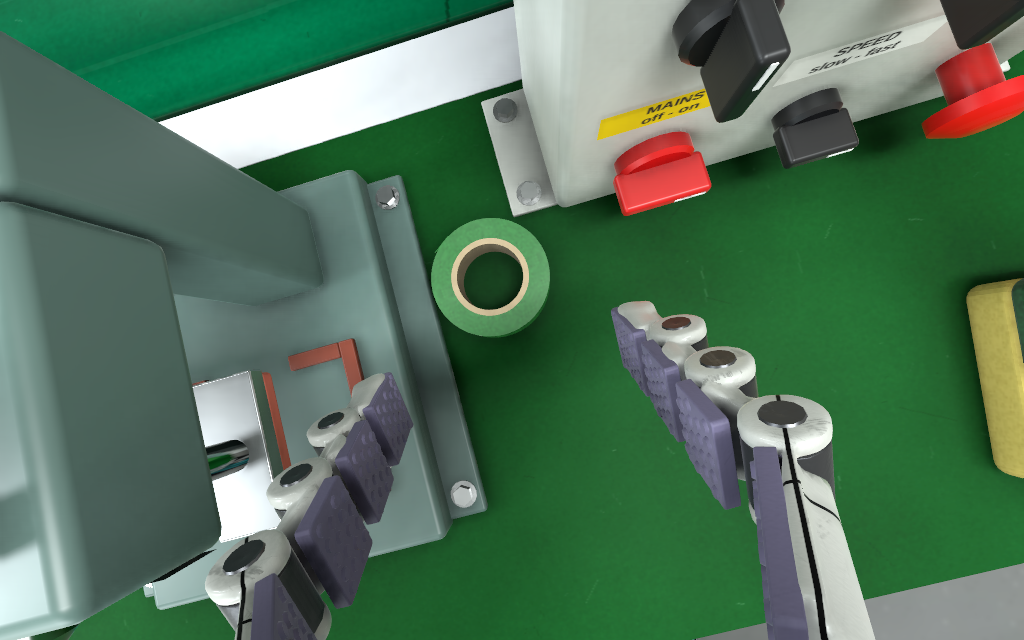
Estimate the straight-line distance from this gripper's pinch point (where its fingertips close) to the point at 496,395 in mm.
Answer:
110

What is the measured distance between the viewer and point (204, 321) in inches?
9.85

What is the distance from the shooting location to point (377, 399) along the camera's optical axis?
143 millimetres

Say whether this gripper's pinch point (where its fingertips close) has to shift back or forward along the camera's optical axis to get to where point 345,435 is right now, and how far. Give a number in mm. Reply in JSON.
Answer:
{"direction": "back", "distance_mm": 18}

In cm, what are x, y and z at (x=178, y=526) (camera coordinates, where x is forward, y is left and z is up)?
(11.8, 8.5, -5.3)

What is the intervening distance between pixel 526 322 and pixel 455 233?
60 millimetres

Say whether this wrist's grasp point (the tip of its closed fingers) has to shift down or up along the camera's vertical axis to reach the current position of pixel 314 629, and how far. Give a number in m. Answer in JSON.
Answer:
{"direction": "down", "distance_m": 0.040}

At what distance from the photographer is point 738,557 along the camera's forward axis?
0.786 ft

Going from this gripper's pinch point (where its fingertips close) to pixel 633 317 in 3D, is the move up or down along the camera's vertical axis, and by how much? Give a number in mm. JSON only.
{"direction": "up", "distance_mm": 22}

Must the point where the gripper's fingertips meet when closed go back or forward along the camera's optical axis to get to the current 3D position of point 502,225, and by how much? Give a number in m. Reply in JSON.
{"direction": "forward", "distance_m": 0.095}

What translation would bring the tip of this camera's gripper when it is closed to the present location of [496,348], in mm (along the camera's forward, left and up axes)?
(110, 8, 6)

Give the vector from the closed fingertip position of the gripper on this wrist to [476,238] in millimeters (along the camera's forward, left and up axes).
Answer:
(95, 18, 64)

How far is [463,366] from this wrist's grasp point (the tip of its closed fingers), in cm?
11.4

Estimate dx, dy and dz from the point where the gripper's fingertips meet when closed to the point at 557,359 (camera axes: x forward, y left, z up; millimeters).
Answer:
(106, -25, 0)

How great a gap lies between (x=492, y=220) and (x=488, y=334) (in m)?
0.060

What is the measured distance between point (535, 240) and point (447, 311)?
0.059 meters

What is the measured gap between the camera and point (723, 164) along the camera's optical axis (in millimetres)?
254

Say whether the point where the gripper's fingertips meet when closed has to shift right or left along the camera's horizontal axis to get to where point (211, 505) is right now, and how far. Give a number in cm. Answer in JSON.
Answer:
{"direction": "left", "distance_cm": 8.4}

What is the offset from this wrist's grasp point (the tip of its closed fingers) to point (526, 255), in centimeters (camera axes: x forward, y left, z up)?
(9.3, -0.8, 5.5)

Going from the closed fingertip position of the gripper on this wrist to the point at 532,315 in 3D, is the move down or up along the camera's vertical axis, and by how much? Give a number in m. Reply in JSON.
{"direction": "up", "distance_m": 0.024}
